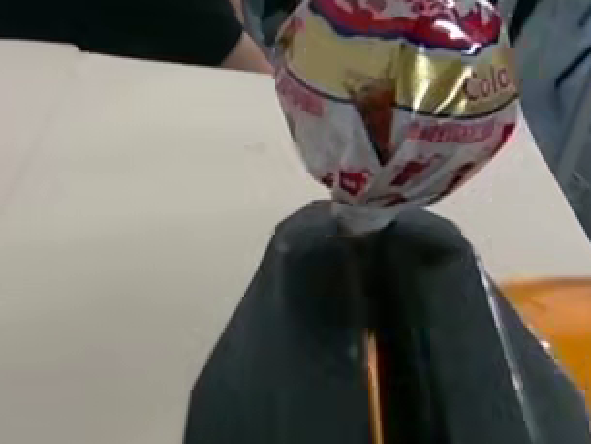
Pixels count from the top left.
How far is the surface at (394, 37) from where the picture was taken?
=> 7.8 cm.
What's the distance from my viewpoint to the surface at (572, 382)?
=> 7.0 cm.
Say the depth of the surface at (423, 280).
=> 7.7 cm.
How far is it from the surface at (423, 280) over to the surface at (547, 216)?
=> 52.2 cm.
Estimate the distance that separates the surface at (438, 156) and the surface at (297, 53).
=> 1.9 cm.
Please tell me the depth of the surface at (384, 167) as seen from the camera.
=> 8.0 cm.
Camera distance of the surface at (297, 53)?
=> 8.4 cm.
